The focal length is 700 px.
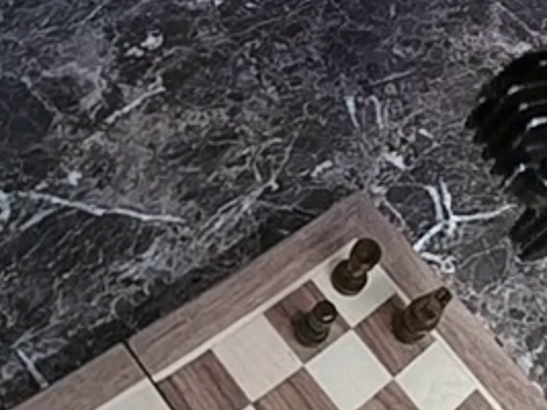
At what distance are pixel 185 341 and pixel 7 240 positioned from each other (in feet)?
0.36

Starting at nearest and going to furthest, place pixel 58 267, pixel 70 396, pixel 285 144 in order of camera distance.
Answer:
pixel 70 396 → pixel 58 267 → pixel 285 144

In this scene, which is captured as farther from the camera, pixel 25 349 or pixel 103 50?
pixel 103 50

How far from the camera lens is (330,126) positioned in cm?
41.3

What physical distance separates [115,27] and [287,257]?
191 mm

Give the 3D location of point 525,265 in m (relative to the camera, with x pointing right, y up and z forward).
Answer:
(0.145, -0.037, 0.389)

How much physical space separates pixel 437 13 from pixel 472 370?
265 millimetres

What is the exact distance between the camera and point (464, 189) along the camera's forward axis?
1.339 feet

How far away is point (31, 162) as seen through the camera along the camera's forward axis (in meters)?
0.36

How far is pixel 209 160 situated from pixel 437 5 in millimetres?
220

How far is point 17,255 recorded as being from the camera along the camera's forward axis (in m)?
0.34

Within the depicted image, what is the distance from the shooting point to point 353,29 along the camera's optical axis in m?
0.46

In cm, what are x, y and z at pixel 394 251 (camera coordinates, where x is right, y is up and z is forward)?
(6.0, -2.3, 34.9)

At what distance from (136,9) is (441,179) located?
8.61 inches

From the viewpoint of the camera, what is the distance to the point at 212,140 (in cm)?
39.3

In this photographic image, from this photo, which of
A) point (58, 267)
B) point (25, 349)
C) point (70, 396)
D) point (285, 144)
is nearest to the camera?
point (70, 396)

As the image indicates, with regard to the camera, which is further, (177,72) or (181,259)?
(177,72)

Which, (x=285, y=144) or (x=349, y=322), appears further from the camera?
(x=285, y=144)

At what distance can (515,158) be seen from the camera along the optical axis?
0.557ft

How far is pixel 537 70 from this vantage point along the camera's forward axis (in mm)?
174

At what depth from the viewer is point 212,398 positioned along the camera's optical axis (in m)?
0.29

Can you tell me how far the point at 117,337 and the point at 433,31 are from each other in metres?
0.30

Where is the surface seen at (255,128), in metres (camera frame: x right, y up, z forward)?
(-0.011, 0.044, 0.402)
